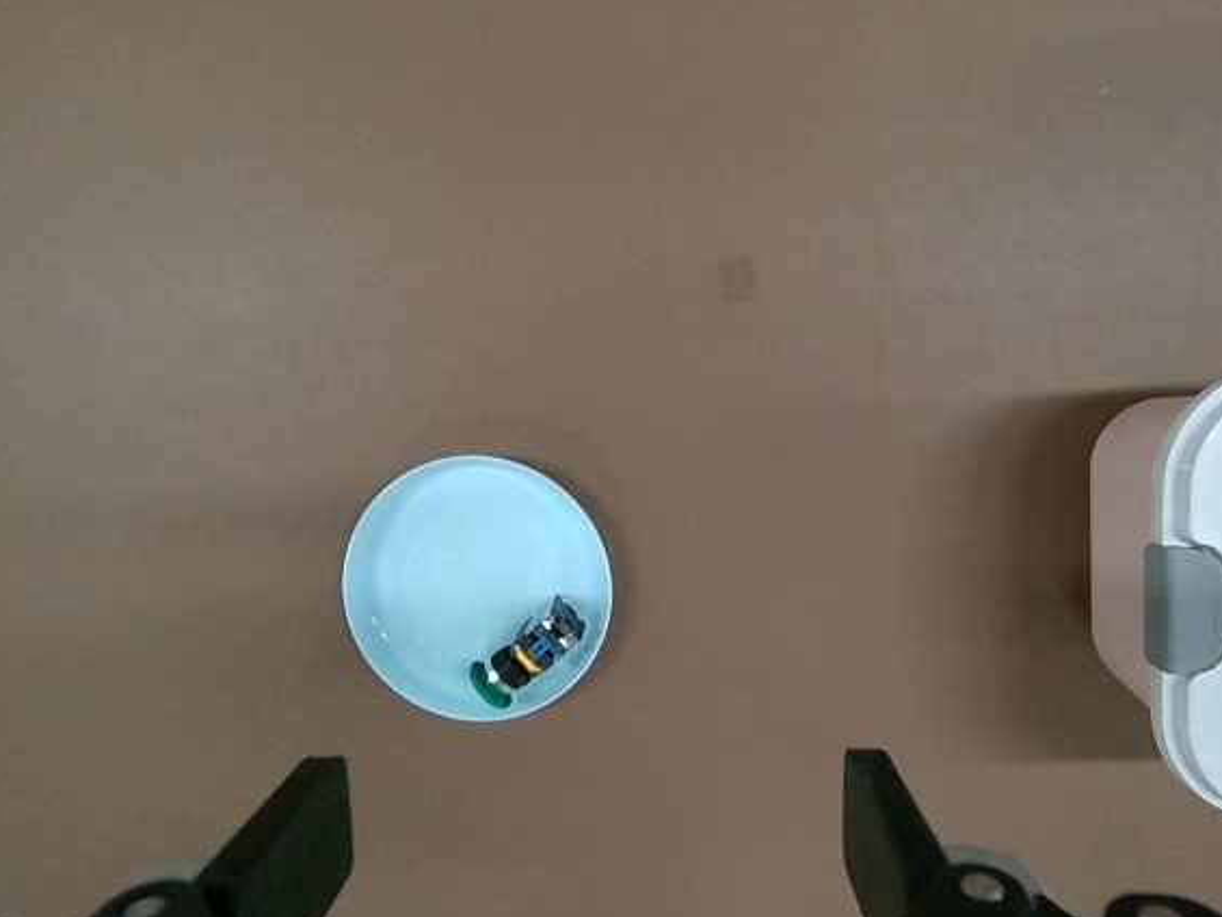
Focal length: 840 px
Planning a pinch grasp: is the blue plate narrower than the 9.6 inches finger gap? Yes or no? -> Yes.
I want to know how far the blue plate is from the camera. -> The depth of the blue plate is 22.8 inches.
